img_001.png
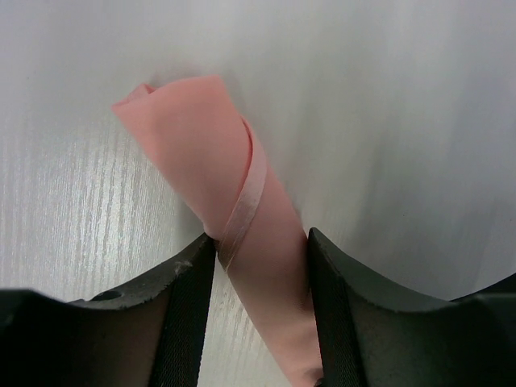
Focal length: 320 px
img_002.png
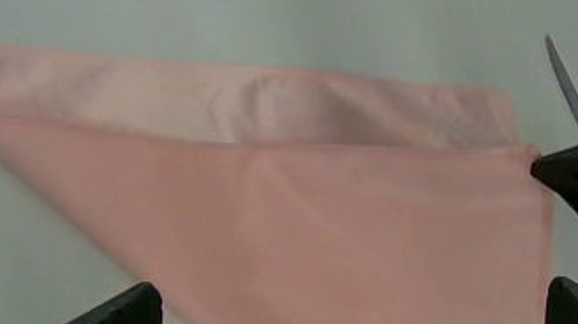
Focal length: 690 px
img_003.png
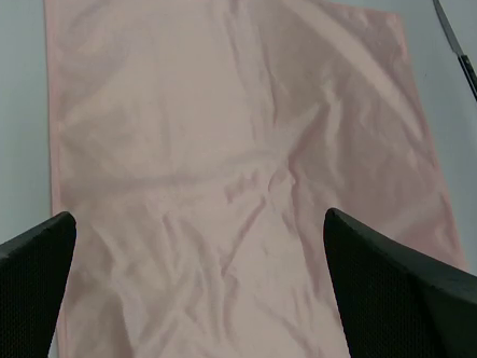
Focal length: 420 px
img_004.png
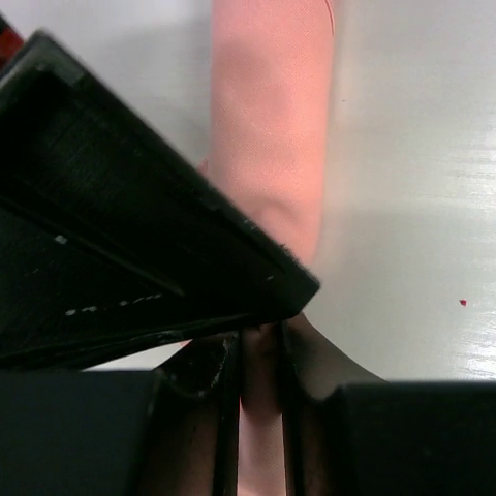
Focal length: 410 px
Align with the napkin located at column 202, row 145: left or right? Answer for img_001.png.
Left, that's it.
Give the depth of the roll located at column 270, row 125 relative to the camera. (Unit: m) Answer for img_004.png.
Approximately 0.125 m.
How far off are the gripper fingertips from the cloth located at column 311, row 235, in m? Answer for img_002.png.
About 0.378 m straight-line.
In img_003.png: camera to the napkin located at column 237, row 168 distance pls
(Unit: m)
The napkin located at column 237, row 168 sits about 0.436 m away.
